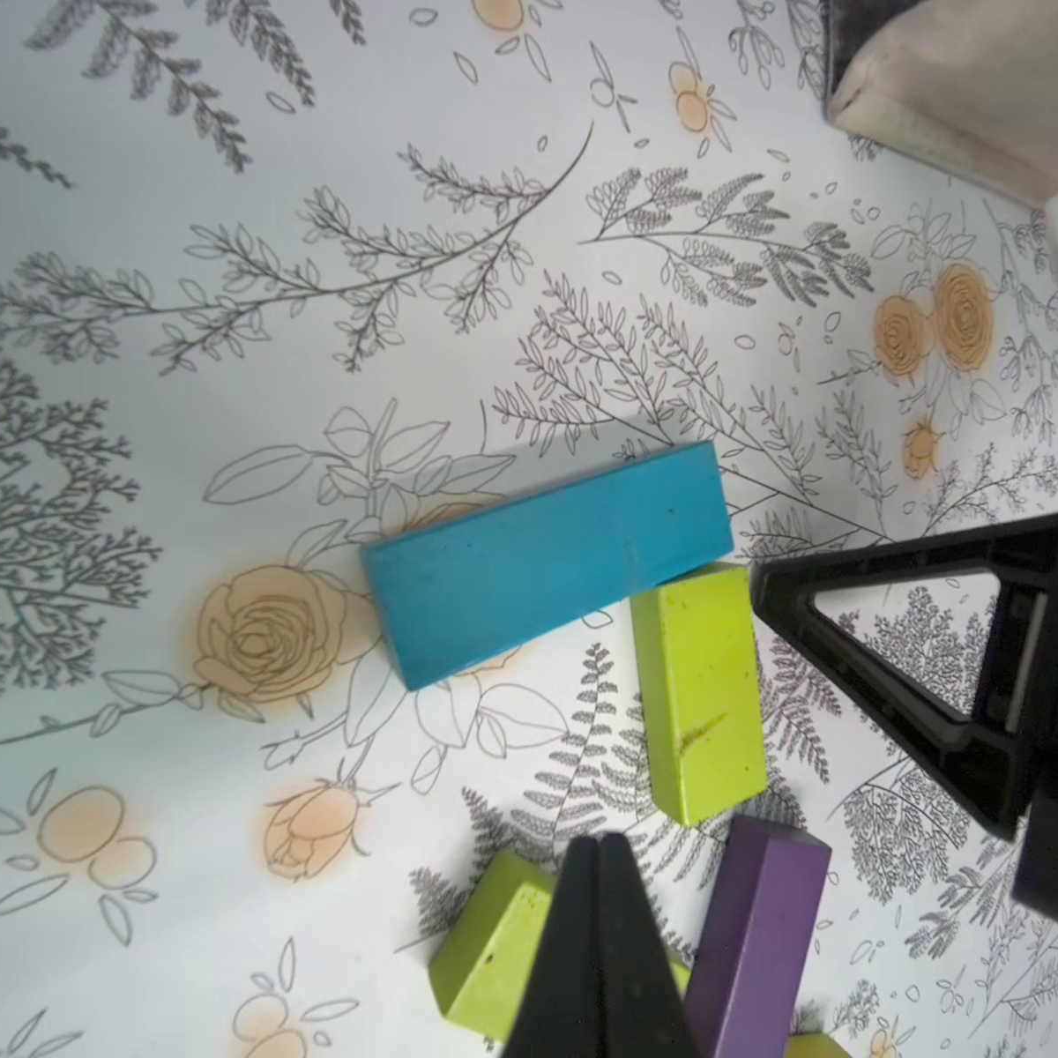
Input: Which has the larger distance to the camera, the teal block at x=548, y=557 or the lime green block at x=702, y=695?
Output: the lime green block
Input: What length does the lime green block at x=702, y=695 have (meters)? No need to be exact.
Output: approx. 0.06 metres
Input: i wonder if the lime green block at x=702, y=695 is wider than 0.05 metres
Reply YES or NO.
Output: NO
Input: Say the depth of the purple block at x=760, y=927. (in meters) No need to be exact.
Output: approx. 0.17 metres
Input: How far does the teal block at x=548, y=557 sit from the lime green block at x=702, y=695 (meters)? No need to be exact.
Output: approx. 0.06 metres
